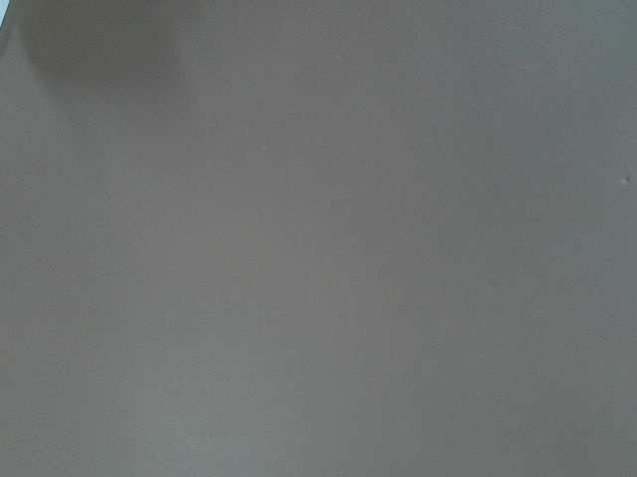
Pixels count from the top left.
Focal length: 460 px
| distance from camera to the surface at 136,79 | 35.1 cm |
| the surface at 11,402 depth | 39.0 cm |
| the surface at 125,173 distance to camera | 36.1 cm |
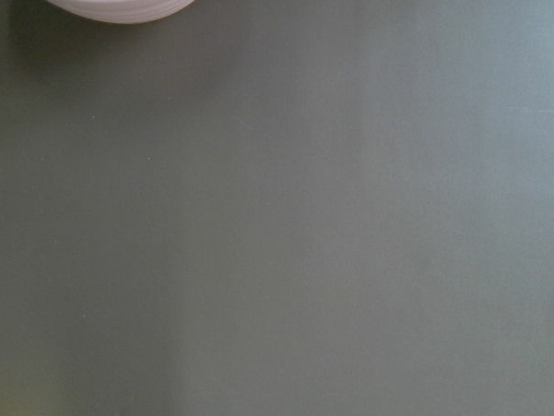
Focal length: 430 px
| distance from camera to the surface at 394,314 | 36.3 cm |
| the surface at 302,408 depth | 35.2 cm |
| the surface at 121,160 distance to camera | 35.5 cm |
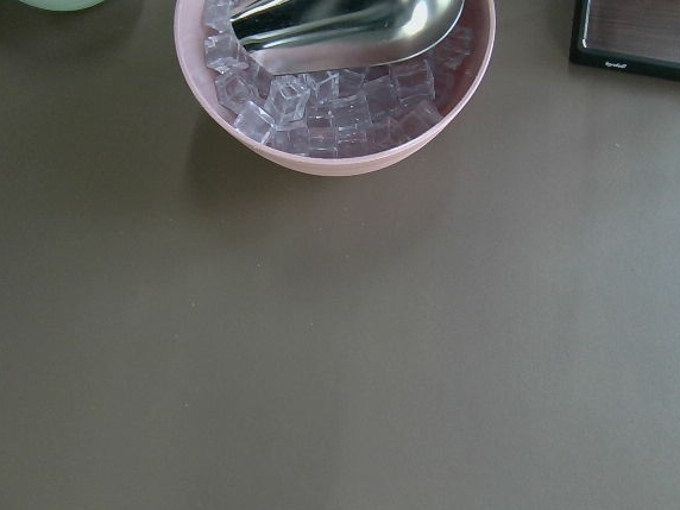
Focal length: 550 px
| distance from camera to the surface at 492,23 | 33.2 cm |
| the surface at 246,466 depth | 36.8 cm |
| the surface at 491,149 distance to camera | 41.2 cm |
